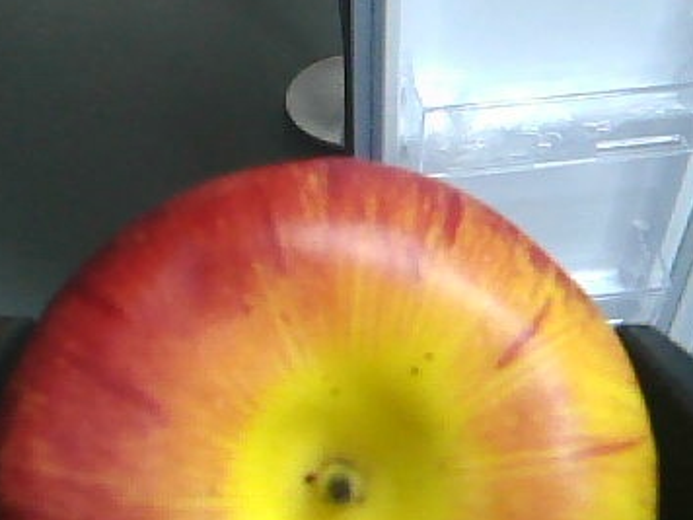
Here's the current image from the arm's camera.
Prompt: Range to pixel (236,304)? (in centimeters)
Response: approximately 9.5 cm

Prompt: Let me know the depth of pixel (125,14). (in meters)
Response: approximately 2.116 m

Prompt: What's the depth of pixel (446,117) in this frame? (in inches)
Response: approximately 31.5 in

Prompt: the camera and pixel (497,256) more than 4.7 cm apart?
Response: yes

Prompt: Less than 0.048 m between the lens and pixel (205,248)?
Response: no

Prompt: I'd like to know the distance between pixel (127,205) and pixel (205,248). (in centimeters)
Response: approximately 167.7 cm

